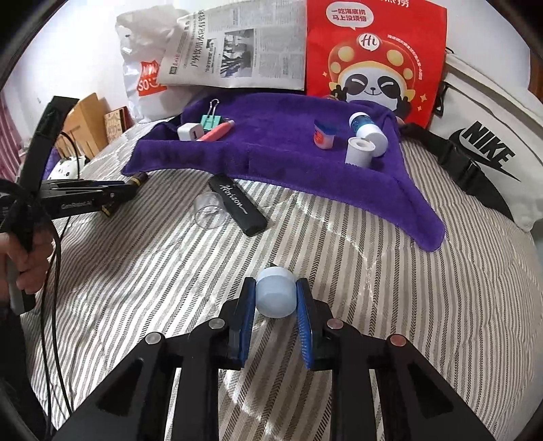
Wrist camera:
The distance from the camera to the spot at pixel x=236, y=242 is 16 centimeters.
Measured from the camera, the spot at pixel x=306, y=75 is 28 centimeters away.
Out of the spot at pixel x=223, y=237 and the spot at pixel x=336, y=321, the one further from the camera is the spot at pixel x=223, y=237.
The image puts the spot at pixel x=314, y=403 at a depth of 9 centimeters.
In this image, the depth of the spot at pixel x=433, y=266 is roughly 13 centimeters.
The range from the camera to the spot at pixel x=163, y=104 is 34 centimeters.
